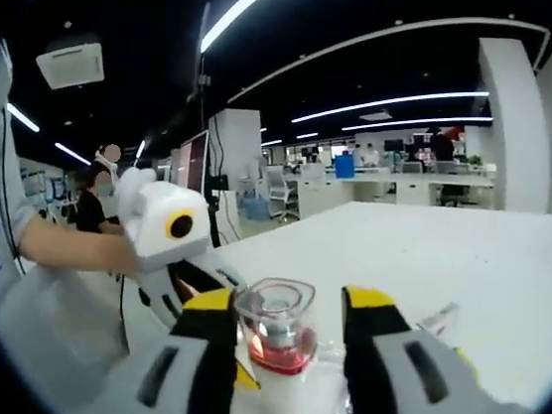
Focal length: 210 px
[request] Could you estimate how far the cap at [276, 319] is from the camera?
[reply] 0.088 m
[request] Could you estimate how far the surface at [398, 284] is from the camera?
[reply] 0.324 m
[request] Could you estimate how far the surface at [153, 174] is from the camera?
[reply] 0.174 m
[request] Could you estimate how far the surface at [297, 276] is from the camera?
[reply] 0.428 m
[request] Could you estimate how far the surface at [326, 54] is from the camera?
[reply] 2.535 m
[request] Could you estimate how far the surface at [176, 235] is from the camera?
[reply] 0.157 m
